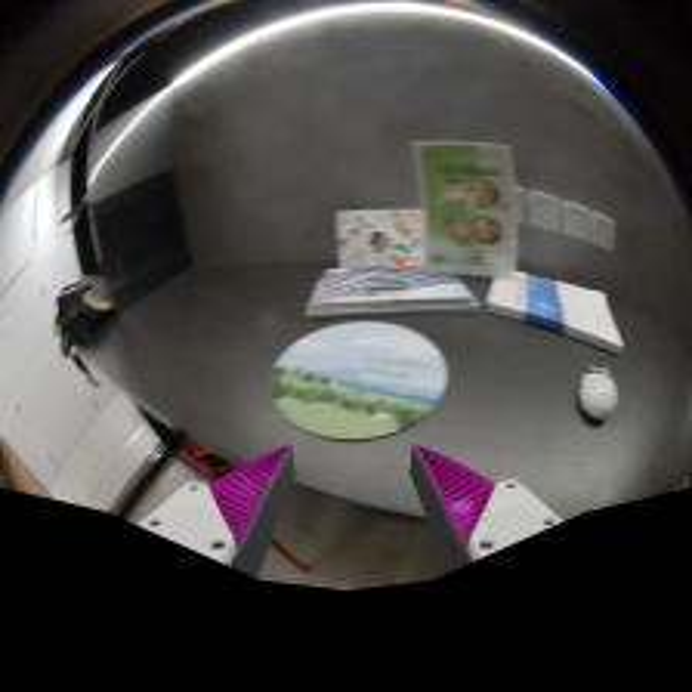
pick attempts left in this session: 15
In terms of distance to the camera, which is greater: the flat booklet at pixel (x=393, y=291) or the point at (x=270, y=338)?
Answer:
The flat booklet at pixel (x=393, y=291).
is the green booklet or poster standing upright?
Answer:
Yes, it's propped upright against the wall.
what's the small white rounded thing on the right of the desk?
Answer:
a computer mouse
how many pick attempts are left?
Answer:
15 pick attempts
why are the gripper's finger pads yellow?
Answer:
they're not yellow, they're magenta
